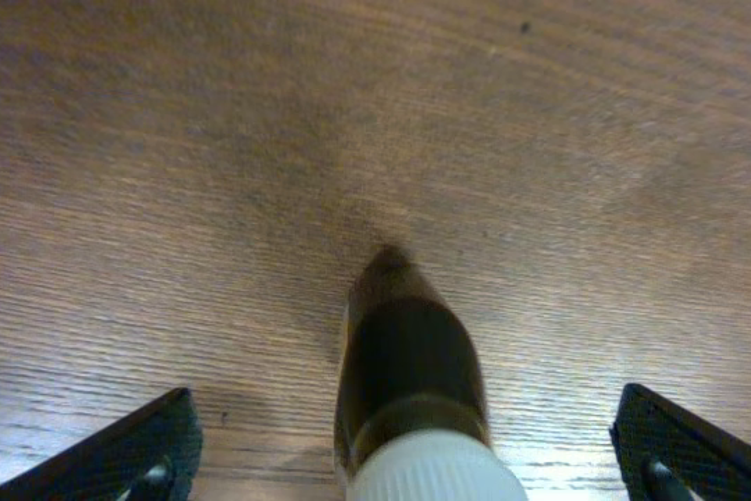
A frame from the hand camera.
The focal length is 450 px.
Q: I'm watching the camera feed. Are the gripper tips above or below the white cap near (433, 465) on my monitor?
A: Above.
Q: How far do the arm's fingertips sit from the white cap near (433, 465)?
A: About 3.4 centimeters.
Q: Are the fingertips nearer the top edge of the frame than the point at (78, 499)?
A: Yes.
